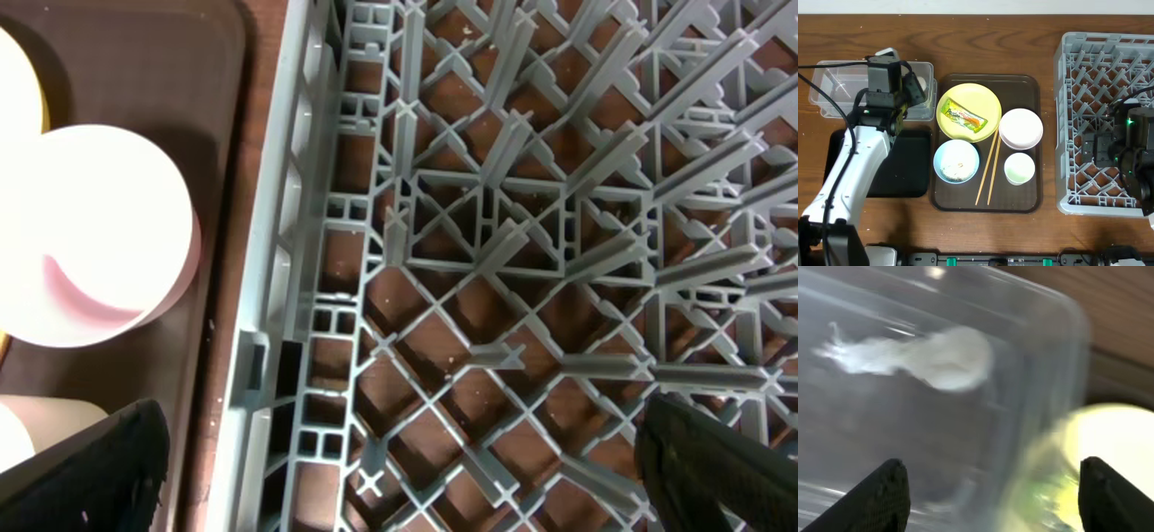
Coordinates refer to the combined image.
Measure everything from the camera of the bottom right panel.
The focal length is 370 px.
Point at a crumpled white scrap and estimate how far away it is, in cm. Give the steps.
Pixel: (931, 358)
Endpoints: (816, 355), (993, 359)
Apparent span = √((993 − 816)² + (359 − 355)²) = 177 px
Actual span ≈ 11.9 cm
Depth = focal length × actual span / apparent span = 370 × 11.9 / 177 = 24.9 cm
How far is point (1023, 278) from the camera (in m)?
0.300
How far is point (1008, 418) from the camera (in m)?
0.256
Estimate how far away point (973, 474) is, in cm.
23.7
